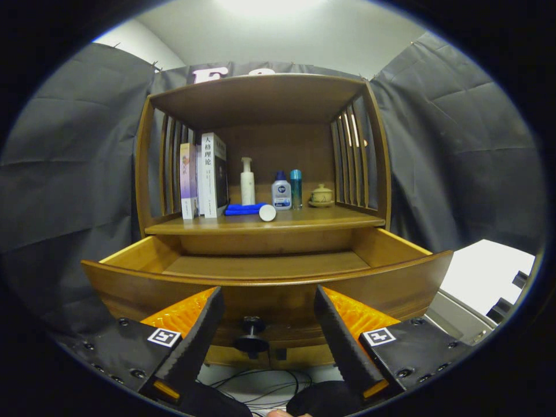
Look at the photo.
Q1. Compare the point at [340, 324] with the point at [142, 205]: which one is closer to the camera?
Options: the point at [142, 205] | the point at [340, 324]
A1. the point at [340, 324]

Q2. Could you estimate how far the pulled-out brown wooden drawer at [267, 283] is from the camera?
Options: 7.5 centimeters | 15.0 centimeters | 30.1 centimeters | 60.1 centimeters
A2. 15.0 centimeters

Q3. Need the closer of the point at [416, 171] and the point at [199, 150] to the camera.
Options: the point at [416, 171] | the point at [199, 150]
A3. the point at [199, 150]

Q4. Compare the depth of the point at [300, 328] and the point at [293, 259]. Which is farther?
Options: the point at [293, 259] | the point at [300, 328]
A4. the point at [293, 259]

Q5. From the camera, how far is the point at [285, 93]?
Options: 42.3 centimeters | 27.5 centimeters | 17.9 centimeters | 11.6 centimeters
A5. 42.3 centimeters

